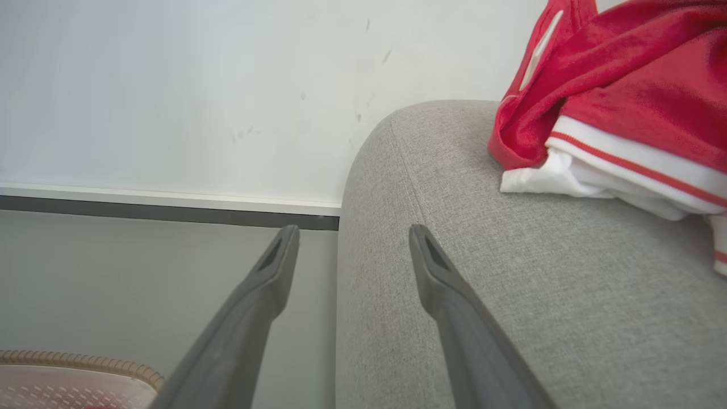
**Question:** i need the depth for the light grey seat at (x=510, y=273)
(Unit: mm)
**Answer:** roughly 113 millimeters

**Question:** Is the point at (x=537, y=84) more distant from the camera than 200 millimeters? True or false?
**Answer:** false

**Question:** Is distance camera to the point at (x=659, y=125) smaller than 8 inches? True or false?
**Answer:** true

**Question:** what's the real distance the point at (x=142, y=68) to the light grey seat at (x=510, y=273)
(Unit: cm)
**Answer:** roughly 51.5 centimeters

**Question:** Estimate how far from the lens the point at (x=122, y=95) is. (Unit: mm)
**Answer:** roughly 392 millimeters

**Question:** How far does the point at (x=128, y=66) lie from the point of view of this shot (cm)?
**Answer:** roughly 37.0 centimeters

